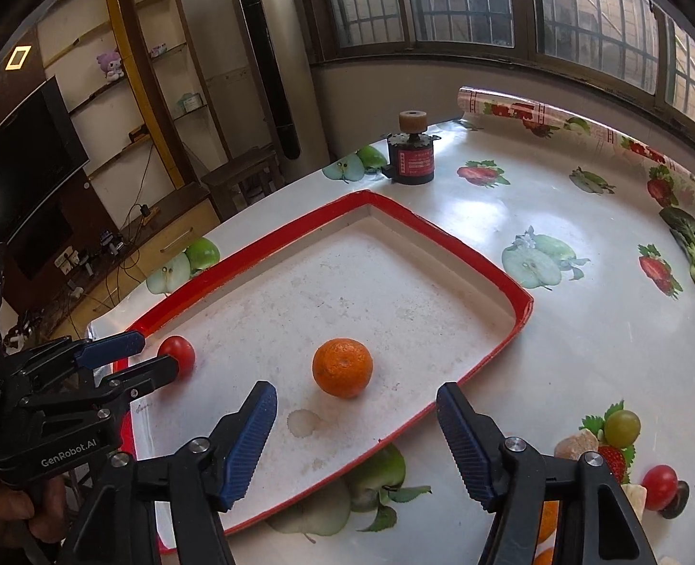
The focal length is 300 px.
distance from camera to point (204,211)?
A: 3126 mm B: 1582 mm
B
how much farther is point (521,84) compared to point (430,146)
A: 283 mm B: 553 mm
B
140 mm — is point (537,285) closer than that to the camera?
A: Yes B: No
B
Does point (553,113) lie farther from the camera than point (480,319)?
A: Yes B: No
A
Point (268,322) is how far from the camera?
A: 138 mm B: 232 mm C: 392 mm
B
